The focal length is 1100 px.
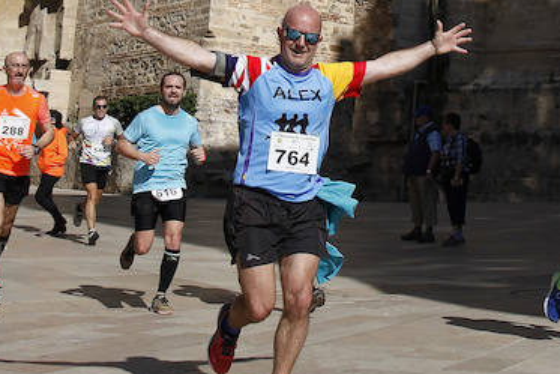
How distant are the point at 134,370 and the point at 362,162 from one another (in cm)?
1812

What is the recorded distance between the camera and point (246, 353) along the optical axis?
6.78 metres

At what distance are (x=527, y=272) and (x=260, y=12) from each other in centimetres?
1420

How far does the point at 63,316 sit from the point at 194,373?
2631 millimetres

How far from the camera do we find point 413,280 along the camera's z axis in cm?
1052

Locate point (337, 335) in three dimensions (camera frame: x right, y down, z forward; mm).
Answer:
(379, 980, 7283)

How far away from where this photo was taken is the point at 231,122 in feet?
76.8

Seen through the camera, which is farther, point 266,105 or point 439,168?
point 439,168

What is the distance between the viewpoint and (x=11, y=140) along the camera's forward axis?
30.1ft

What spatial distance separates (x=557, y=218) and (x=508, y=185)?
4798 millimetres

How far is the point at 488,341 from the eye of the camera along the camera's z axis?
22.7 ft

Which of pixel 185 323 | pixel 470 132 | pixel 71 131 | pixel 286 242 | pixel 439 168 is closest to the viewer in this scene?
pixel 286 242

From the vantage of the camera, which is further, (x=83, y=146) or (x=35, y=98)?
(x=83, y=146)

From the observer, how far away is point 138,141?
29.5 ft

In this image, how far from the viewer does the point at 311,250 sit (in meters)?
5.15

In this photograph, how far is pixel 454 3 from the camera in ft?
75.8

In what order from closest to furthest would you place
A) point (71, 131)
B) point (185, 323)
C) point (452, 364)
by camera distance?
point (452, 364)
point (185, 323)
point (71, 131)

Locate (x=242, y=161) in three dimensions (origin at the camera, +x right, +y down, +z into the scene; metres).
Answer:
(-0.17, -0.12, 5.28)

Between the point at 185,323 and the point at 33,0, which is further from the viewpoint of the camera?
the point at 33,0

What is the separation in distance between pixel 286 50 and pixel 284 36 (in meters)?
0.07

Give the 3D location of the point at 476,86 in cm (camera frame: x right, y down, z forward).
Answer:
(407, -208, 2247)

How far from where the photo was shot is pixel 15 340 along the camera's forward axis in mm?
7227

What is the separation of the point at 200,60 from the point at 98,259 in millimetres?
7513
